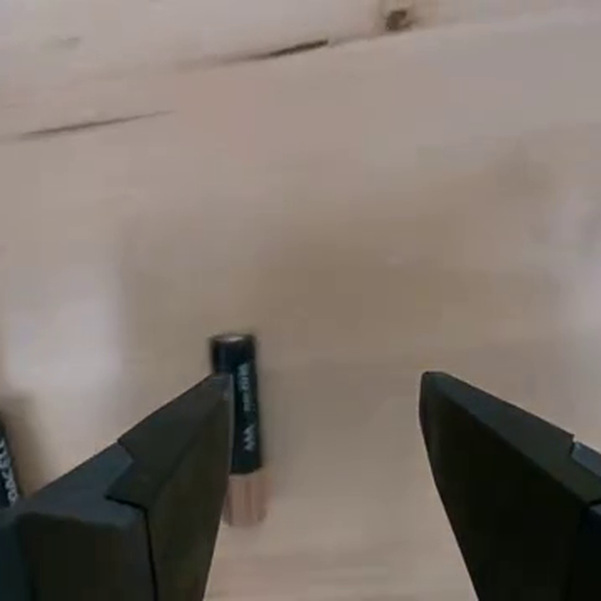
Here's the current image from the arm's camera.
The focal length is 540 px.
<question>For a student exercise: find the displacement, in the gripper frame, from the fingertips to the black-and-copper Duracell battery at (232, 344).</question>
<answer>left by 2 cm; up by 0 cm; forward by 2 cm</answer>
